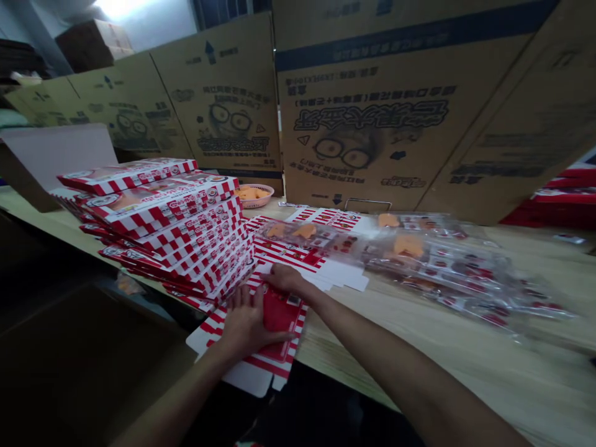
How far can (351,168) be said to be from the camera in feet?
2.247

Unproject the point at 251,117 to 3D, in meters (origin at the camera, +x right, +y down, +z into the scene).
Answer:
(-0.171, -0.517, 0.691)

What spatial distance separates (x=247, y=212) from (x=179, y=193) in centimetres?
54.1

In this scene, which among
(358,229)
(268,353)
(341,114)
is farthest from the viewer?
(358,229)

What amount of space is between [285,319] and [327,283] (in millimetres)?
148

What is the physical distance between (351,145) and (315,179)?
18.2cm

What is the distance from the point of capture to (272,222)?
71.7 centimetres

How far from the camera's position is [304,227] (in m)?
0.641

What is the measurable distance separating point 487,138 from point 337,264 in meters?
0.535

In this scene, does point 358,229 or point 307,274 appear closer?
point 307,274

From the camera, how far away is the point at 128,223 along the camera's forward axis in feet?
0.661

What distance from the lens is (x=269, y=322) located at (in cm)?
37.9

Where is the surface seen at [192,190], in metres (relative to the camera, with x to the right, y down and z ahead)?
(-0.158, -0.067, 0.269)

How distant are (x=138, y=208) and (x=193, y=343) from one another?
335 mm

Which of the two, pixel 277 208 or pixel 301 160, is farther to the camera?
pixel 277 208

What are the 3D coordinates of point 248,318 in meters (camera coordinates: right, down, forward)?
(-0.088, 0.222, 0.334)

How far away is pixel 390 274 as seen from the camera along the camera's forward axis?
516mm

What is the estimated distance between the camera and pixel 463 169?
24.47 inches

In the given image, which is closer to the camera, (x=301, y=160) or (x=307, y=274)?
(x=307, y=274)

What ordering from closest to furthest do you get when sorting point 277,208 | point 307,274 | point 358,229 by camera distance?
point 307,274
point 358,229
point 277,208

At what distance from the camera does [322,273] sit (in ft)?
1.660

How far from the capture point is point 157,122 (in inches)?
30.32

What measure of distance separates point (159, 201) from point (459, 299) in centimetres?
61.4
